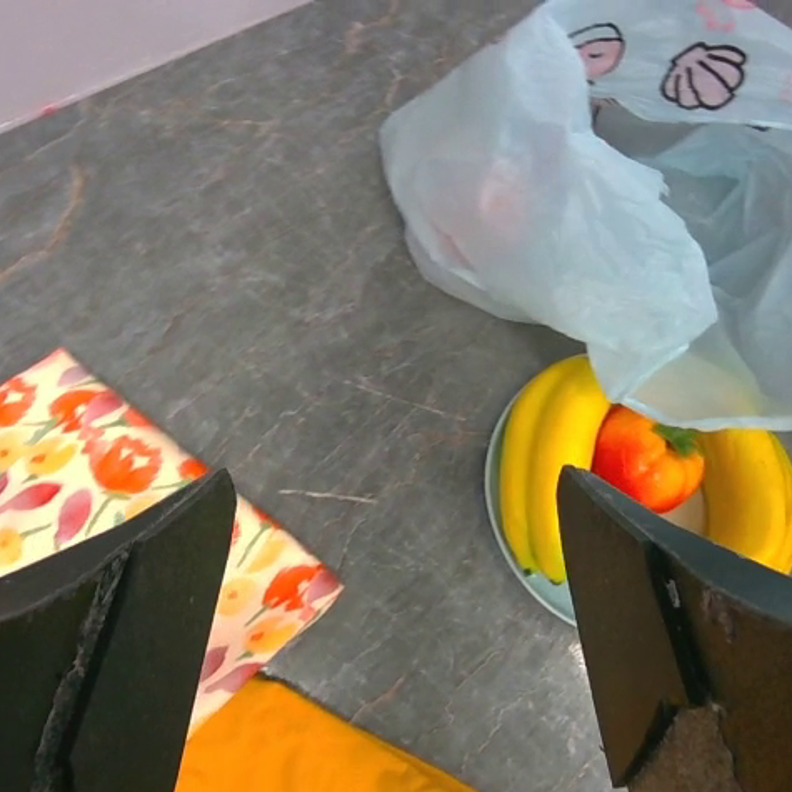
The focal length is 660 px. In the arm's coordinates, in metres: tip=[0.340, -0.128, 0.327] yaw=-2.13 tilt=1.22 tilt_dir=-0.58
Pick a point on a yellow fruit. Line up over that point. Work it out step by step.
Yellow fruit: at (516, 459)
Spot straight below the gripper: (370, 582)
Error right in the image ≈ 0.096 m
Error up in the image ≈ 0.077 m
Image right, in the arm's axes = (cos(yaw), sin(yaw)) = (cos(-2.13), sin(-2.13)) = (-0.531, -0.848)
Image up, in the arm's axes = (-sin(yaw), cos(yaw)) = (0.848, -0.531)
Move = error right × image right + error up × image up = 0.096 × (-0.531, -0.848) + 0.077 × (0.848, -0.531) = (0.014, -0.122) m
Goal = tip + move = (0.340, -0.128) + (0.014, -0.122) = (0.354, -0.250) m
Distance to move = √(0.014² + (-0.122)²) = 0.123 m
Lined up before the move (within 0.02 m)? 0.123 ≥ 0.02, so no
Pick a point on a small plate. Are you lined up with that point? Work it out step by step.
Small plate: at (546, 591)
Spot straight below the gripper: (370, 582)
Error right in the image ≈ 0.120 m
Error up in the image ≈ -0.006 m
Image right, in the arm's axes = (cos(yaw), sin(yaw)) = (cos(-2.13), sin(-2.13)) = (-0.531, -0.848)
Image up, in the arm's axes = (-sin(yaw), cos(yaw)) = (0.848, -0.531)
Move = error right × image right + error up × image up = 0.120 × (-0.531, -0.848) + (-0.006) × (0.848, -0.531) = (-0.069, -0.099) m
Goal = tip + move = (0.340, -0.128) + (-0.069, -0.099) = (0.271, -0.227) m
Distance to move = √((-0.069)² + (-0.099)²) = 0.121 m
Lined up (within 0.02 m)? 0.121 ≥ 0.02, so no
